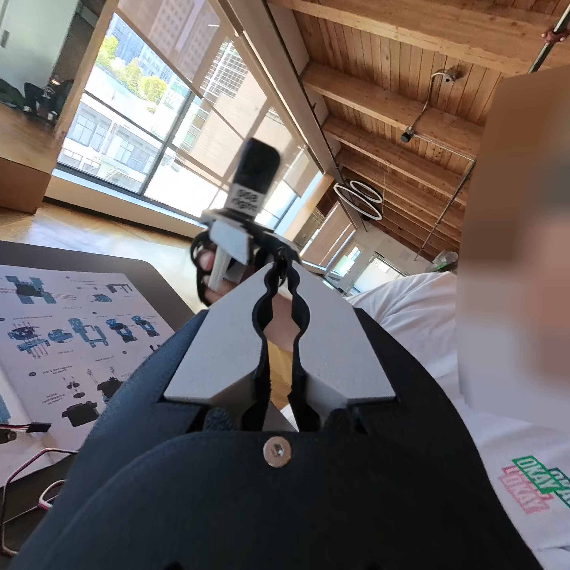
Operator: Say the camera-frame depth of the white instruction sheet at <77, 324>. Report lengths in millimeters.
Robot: 324 millimeters, roughly.
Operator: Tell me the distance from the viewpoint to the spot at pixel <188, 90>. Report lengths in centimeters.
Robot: Roughly 306.9 centimeters from the viewpoint.
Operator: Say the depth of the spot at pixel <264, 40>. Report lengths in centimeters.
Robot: 301.2 centimeters.
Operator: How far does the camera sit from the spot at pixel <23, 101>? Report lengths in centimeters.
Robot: It's about 176.8 centimeters away.
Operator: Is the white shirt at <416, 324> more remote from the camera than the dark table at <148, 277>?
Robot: No
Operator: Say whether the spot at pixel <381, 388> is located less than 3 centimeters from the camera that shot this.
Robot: No
